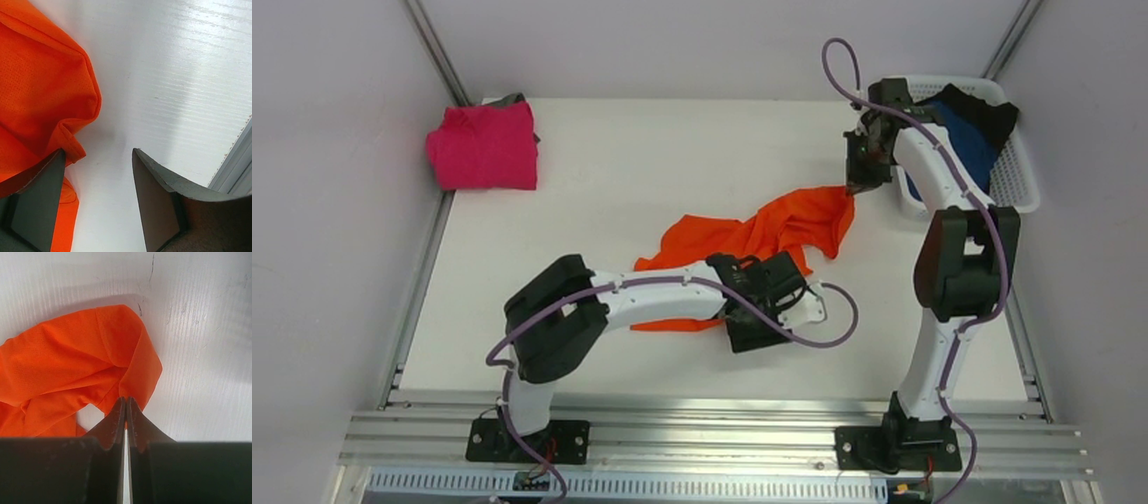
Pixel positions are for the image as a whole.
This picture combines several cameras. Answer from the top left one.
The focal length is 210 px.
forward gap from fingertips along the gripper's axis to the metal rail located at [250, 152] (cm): 1
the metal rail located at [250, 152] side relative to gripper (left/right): right
